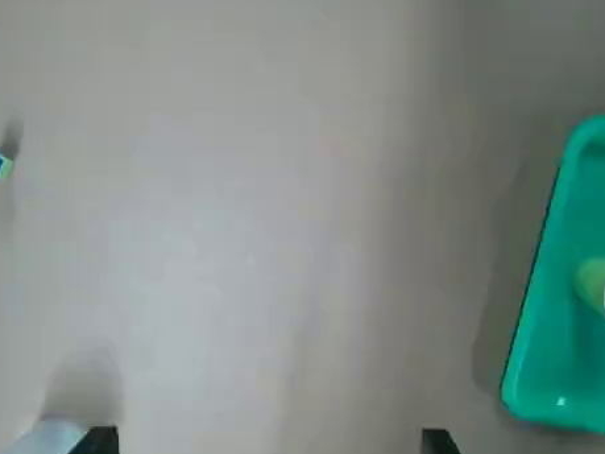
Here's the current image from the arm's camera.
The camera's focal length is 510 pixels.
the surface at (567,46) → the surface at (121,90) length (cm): 47.6
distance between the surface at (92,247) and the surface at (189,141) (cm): 16.5
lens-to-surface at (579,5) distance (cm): 54.5
